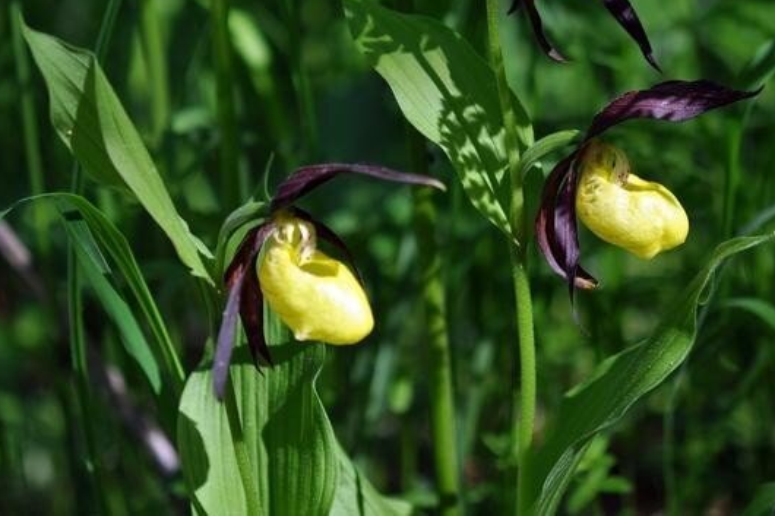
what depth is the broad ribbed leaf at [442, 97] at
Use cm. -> About 52.7 cm
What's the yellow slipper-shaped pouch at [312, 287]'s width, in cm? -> About 1.9 cm
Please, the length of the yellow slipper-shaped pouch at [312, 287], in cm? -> About 3.2 cm
